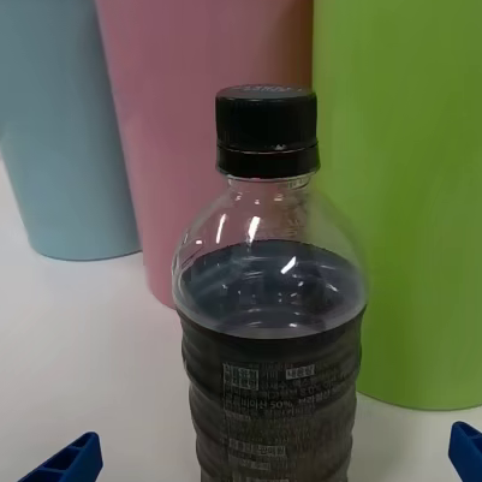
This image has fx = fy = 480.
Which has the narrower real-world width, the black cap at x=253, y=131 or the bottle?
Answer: The black cap.
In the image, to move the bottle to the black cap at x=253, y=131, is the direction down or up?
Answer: Up.
